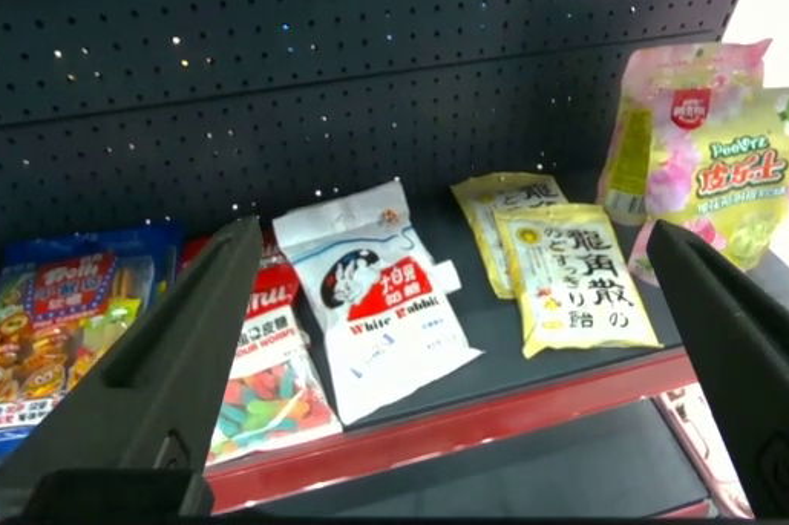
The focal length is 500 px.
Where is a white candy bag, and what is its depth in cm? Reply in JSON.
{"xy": [376, 294], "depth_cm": 48.3}
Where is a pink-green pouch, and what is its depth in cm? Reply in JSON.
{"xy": [713, 143], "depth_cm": 45.4}
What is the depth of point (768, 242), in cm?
50.6
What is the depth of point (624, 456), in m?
0.82
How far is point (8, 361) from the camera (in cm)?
44.0
